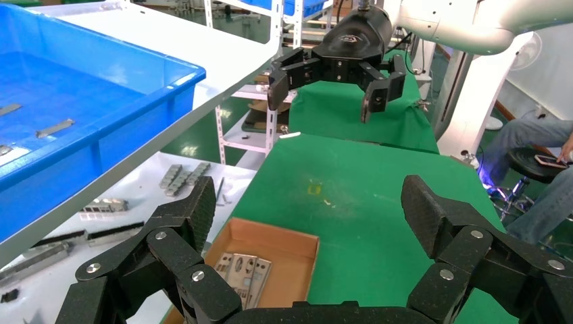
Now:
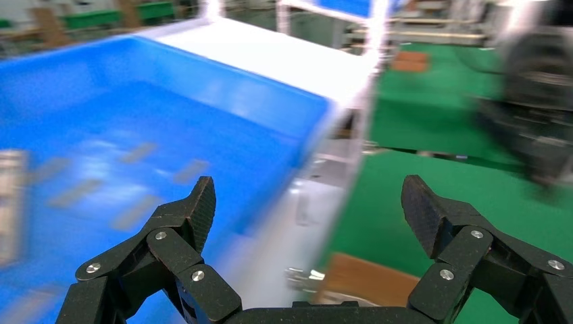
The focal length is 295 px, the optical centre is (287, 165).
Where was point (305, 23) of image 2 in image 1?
[251, 26]
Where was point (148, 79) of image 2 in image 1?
[32, 51]
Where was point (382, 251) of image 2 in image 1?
[282, 217]
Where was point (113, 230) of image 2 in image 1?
out of view
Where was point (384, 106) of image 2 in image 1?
[308, 98]
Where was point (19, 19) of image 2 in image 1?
out of view
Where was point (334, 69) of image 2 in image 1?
[238, 53]
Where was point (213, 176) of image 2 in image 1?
[84, 132]
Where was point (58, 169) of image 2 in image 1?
out of view
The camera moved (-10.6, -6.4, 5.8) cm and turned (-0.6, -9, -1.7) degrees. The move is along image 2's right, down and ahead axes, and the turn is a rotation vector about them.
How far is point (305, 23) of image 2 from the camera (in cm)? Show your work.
Same point in image 1: (251, 26)
Lens distortion: small
Without the rotation = (251, 26) rotated by (0.6, 9, 1.7) degrees = (302, 23)
Shift in x = 302 − 305 = -3 px, too small to triangulate
Depth ≈ 496.7 cm
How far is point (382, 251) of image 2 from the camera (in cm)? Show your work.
Same point in image 1: (282, 217)
Lens distortion: small
Without the rotation = (282, 217) rotated by (0.6, 9, 1.7) degrees = (327, 215)
Shift in x = 327 − 382 = -55 px
Pixels from centre = 327 − 287 = 40 px
Depth = (focal length × move right − pixels from centre × move ahead) / shift = (295 × (-10.6) − 40 × 5.8) / (-55) = (-3127 − 232) / (-55) = -3359 / (-55) = 61.1 cm
